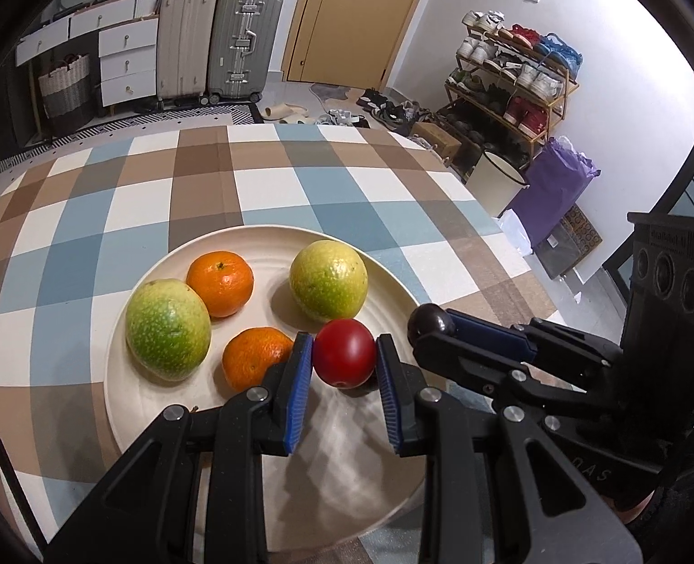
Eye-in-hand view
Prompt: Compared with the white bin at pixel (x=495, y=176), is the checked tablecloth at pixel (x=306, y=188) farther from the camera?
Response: no

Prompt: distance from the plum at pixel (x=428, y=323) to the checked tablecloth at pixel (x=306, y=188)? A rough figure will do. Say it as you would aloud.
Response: two hundred twenty-seven millimetres

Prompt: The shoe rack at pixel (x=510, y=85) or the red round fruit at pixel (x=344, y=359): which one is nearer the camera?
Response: the red round fruit

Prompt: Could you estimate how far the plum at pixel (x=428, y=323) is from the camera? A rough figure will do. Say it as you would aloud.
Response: one hundred forty-four millimetres

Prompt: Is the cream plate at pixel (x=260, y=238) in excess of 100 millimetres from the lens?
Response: yes

